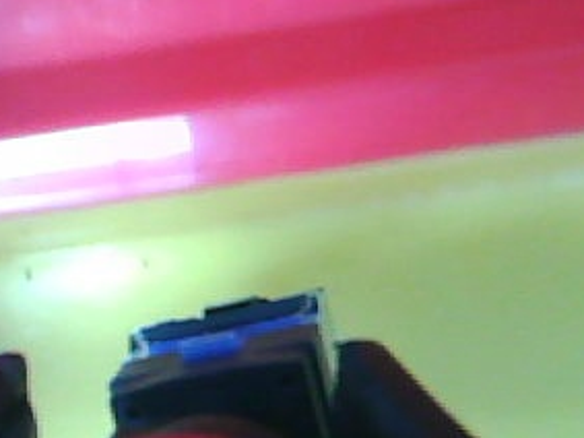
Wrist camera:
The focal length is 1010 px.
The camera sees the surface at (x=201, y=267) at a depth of 19.7 cm.
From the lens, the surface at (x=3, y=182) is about 16.1 cm away.
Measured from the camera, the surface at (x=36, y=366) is 19.9 cm away.
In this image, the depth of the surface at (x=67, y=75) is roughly 18.1 cm.
